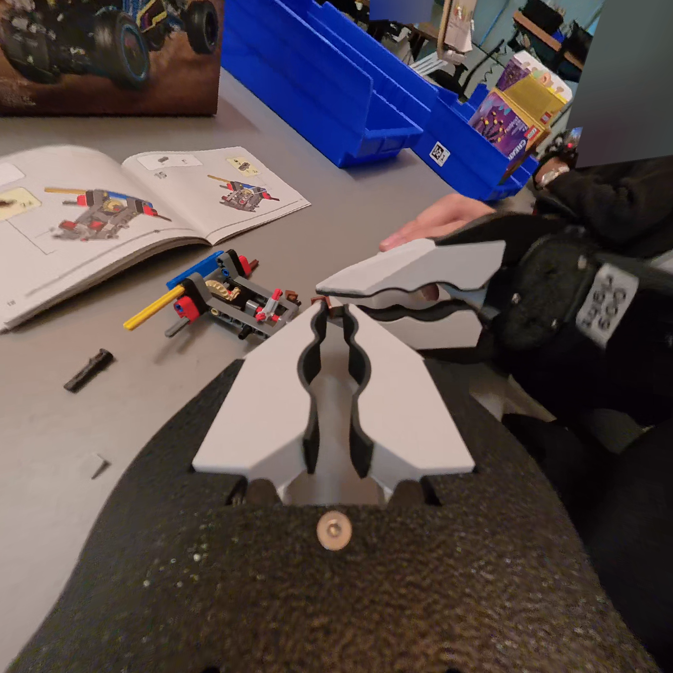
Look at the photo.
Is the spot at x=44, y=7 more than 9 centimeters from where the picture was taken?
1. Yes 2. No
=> 1
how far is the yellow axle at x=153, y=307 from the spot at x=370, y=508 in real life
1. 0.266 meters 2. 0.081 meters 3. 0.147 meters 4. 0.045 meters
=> 3
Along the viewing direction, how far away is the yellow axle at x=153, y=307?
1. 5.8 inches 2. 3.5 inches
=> 1
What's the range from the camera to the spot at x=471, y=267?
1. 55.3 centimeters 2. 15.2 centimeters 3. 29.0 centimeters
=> 2
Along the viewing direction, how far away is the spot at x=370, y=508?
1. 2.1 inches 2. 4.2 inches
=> 1
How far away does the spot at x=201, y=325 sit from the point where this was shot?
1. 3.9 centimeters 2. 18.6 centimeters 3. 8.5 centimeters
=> 2
